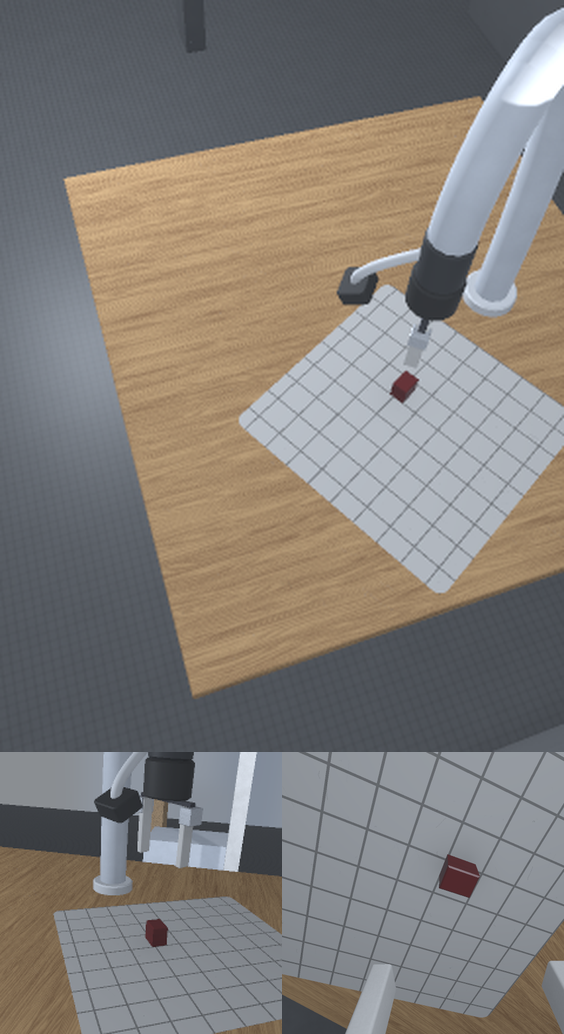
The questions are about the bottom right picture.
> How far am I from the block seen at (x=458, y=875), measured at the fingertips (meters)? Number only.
0.114
